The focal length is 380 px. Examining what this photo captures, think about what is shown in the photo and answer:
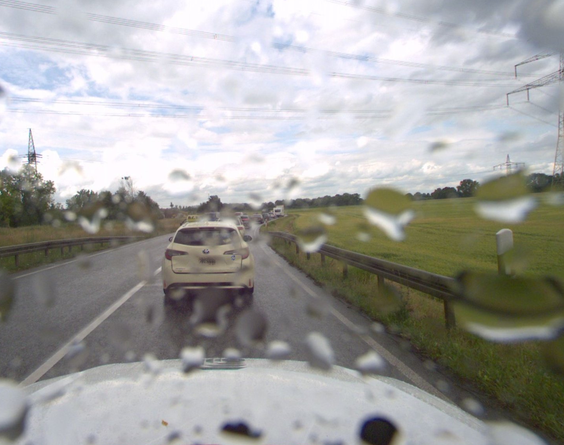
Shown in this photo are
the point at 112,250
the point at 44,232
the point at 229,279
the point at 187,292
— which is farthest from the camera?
the point at 44,232

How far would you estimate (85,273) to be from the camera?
9.73 metres

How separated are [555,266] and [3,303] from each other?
17.9m

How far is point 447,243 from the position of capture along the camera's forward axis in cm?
2491

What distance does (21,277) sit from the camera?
29.5 feet

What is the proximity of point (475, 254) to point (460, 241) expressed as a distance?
18.6 feet

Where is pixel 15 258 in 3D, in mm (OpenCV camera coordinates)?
(-9769, 1333, 12294)

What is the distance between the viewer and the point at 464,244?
24367mm

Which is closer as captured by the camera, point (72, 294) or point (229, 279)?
point (229, 279)

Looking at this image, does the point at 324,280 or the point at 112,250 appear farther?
the point at 112,250

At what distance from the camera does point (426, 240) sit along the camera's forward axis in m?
27.9

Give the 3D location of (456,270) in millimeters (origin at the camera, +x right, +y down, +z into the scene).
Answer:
(5890, 1663, 14932)

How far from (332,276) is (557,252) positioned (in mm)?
15282

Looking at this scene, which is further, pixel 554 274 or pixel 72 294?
pixel 554 274

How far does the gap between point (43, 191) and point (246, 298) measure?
251ft

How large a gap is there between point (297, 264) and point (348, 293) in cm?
458

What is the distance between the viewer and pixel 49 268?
10516mm

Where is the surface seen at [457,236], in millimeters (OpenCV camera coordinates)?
(12090, 948, 30489)

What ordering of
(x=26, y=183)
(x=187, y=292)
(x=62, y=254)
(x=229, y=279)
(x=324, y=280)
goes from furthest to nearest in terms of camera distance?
(x=26, y=183)
(x=62, y=254)
(x=324, y=280)
(x=187, y=292)
(x=229, y=279)

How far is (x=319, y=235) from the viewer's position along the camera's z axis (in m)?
32.3

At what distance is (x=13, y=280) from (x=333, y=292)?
25.4ft

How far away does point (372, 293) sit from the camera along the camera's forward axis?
7225mm

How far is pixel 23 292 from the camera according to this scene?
7.17 metres
